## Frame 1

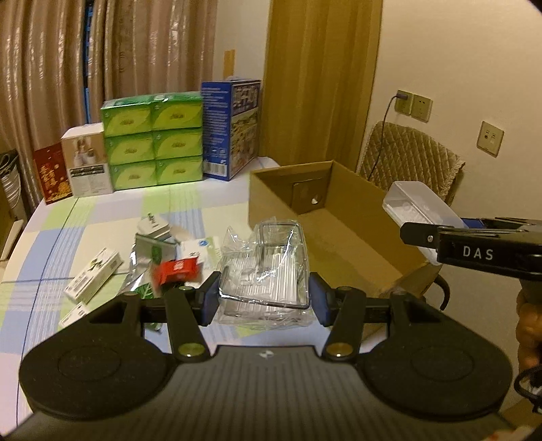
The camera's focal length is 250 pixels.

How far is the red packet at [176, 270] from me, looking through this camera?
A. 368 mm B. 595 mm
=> A. 368 mm
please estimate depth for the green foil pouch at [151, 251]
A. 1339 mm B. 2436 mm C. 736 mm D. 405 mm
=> D. 405 mm
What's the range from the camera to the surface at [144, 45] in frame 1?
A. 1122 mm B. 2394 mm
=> A. 1122 mm
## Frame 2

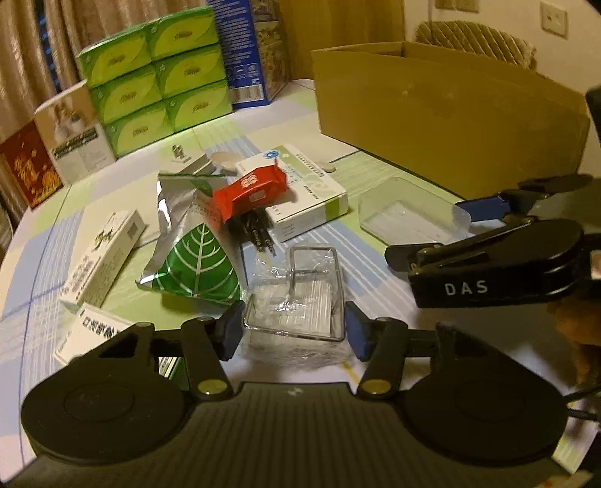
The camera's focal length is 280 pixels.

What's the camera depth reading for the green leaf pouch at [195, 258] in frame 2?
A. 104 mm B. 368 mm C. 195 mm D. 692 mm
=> C. 195 mm
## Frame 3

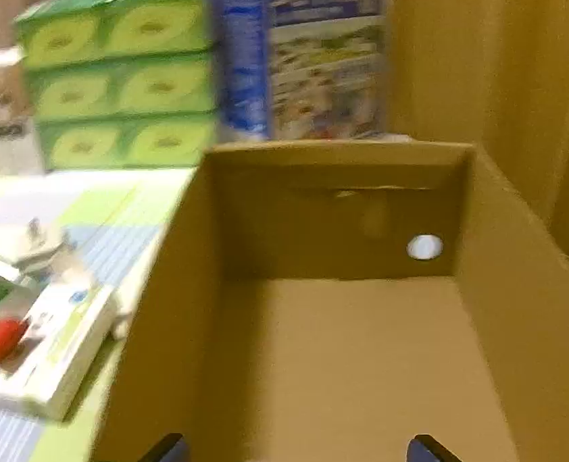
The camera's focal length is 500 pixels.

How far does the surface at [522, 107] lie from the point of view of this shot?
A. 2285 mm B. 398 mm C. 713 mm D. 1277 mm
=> C. 713 mm
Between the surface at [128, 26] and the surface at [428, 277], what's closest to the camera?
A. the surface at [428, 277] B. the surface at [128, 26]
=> A. the surface at [428, 277]
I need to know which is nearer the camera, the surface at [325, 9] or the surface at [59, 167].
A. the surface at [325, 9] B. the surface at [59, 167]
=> A. the surface at [325, 9]
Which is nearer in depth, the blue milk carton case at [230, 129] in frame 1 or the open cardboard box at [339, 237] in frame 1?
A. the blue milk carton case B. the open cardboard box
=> B. the open cardboard box
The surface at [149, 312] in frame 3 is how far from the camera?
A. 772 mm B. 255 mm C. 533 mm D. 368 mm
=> B. 255 mm
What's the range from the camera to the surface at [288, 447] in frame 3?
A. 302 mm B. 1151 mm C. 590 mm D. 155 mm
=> A. 302 mm
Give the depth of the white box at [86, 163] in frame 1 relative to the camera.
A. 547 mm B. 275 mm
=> A. 547 mm
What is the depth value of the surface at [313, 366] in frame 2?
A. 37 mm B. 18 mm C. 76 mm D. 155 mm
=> D. 155 mm
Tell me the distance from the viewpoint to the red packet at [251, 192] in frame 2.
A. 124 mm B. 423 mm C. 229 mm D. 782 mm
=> C. 229 mm
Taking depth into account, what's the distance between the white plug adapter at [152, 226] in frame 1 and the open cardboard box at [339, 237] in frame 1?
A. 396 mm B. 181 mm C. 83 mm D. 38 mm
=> A. 396 mm
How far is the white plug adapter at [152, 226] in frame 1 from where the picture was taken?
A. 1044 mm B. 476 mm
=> B. 476 mm
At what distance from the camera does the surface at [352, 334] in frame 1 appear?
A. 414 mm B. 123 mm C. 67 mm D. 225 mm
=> C. 67 mm
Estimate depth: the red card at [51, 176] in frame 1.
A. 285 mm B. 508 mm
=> B. 508 mm
